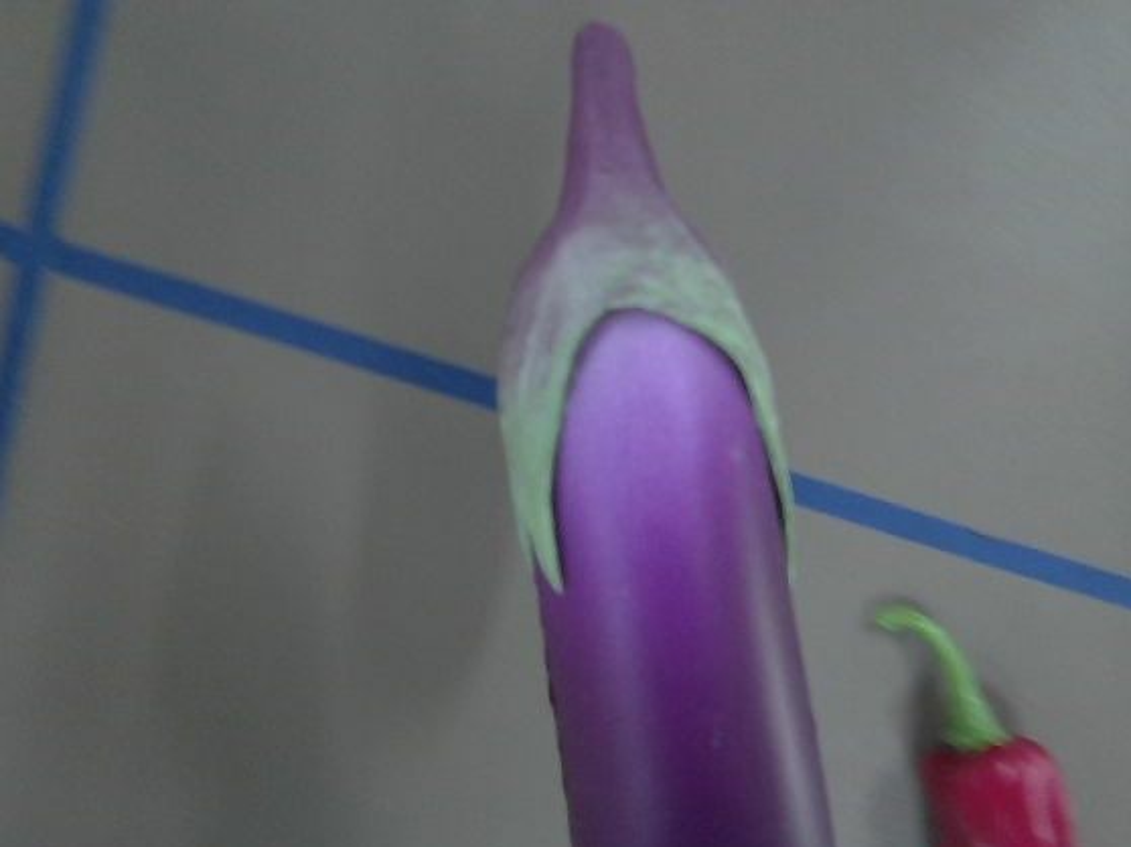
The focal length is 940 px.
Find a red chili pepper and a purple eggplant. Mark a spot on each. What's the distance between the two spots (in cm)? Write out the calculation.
Red chili pepper: at (998, 795), depth ≈ 28.8 cm
Purple eggplant: at (637, 404), depth ≈ 12.4 cm
Gap in the image plane ≈ 15.1 cm
Depth gap = 28.8 - 12.4 = 16.4 cm
Straight-line distance = sqrt(gap in the image plane^2 + depth gap^2) = sqrt(15.1^2 + 16.4^2) = 22.3 cm
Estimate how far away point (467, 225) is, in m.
0.286
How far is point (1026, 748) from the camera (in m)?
0.293
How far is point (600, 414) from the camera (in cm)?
12.4
